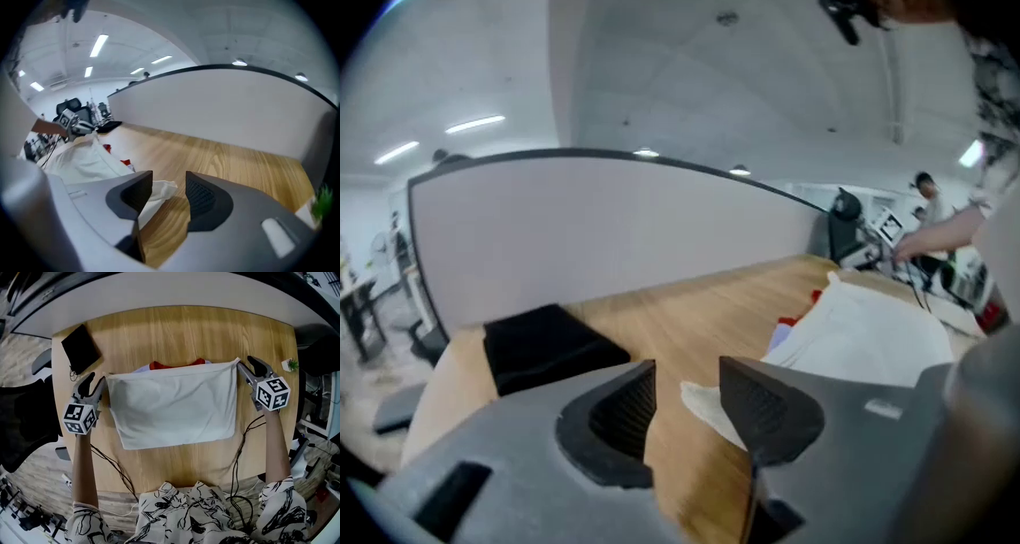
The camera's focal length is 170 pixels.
[request] I'd like the distance from the camera to the surface at column 787, row 145. [metres]
[reply] 3.879 meters.
[request] What is the distance between the camera and the grey partition at pixel column 656, row 228 (metres)?
[reply] 0.319 meters.
[request] Is the camera closer to the surface at column 639, row 245 than to the surface at column 576, row 329?
[reply] Nope.
[request] Distance of the surface at column 765, row 154 from the lens (metres)?
[reply] 4.535 meters.
[request] Determine the additional camera distance of the surface at column 755, row 150 over the surface at column 728, row 429. [metres]
[reply] 4.590 meters.
